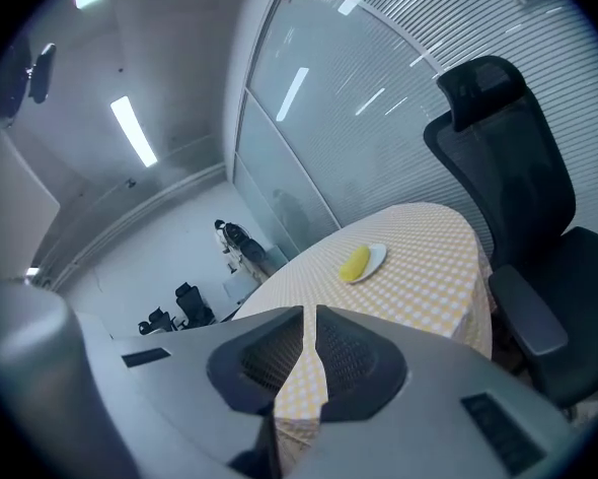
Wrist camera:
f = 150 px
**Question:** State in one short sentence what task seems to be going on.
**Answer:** The gripper seems to be approaching the table, perhaps to handle the yellow object or its plate.

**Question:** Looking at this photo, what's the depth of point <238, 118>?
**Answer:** 1.48 m

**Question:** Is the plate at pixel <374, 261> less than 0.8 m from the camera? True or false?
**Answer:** True

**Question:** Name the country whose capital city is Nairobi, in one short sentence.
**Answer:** Nairobi is the capital of Kenya.

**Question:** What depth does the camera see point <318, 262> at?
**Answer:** 0.69 m

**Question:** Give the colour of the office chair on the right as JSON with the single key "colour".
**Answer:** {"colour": "black"}

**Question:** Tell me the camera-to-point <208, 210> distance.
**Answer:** 2.91 m

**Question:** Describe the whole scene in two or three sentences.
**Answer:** A robot gripper with dark fingertips points toward a table covered with a checkered cloth, where a yellow object rests on a white plate. A black office chair with a headrest stands to the right, beside a glass partition with blinds. More dark chairs and other equipment can be seen in the background of the white-walled room.

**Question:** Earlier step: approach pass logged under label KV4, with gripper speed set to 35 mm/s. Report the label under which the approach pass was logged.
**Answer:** KV4

